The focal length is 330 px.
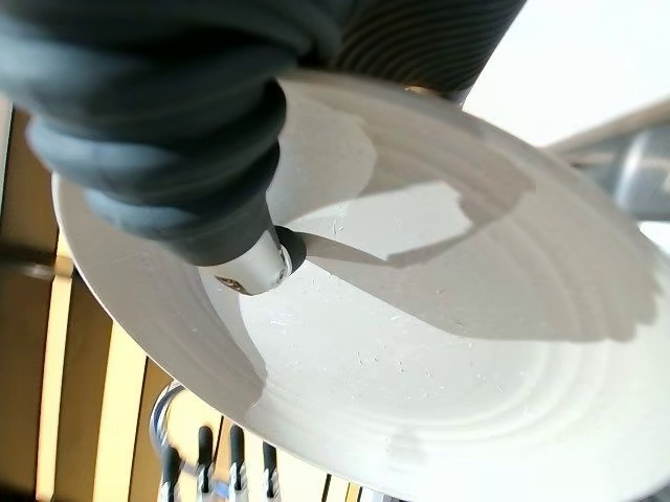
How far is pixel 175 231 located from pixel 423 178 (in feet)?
0.169

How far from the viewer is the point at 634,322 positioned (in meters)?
0.076

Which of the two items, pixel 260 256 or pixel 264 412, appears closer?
pixel 260 256

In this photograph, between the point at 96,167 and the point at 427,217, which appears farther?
the point at 427,217

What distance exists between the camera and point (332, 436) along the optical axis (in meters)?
0.196

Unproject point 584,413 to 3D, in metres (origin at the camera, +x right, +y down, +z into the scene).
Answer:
(0.084, 0.046, 0.106)

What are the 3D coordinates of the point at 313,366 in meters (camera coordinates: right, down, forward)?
(-0.004, 0.052, 0.177)

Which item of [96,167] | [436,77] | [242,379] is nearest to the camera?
[96,167]

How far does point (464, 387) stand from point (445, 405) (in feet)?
0.063

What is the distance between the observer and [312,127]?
0.068m

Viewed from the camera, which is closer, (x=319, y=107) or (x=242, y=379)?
(x=319, y=107)

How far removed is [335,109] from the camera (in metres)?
0.060

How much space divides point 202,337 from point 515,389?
5.53 inches

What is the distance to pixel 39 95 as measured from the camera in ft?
0.135

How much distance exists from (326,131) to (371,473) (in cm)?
19.1

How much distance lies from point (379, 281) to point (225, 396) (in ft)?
0.391

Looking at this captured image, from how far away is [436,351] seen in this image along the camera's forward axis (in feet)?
0.464

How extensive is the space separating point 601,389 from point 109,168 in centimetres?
13.2

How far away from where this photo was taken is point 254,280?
0.095 metres

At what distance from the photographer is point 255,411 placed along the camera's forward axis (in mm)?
192

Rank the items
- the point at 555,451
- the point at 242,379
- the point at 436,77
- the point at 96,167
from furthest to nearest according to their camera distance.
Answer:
the point at 242,379
the point at 555,451
the point at 436,77
the point at 96,167

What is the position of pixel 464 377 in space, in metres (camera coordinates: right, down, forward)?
(0.062, 0.047, 0.143)

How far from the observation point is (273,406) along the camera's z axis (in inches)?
7.60
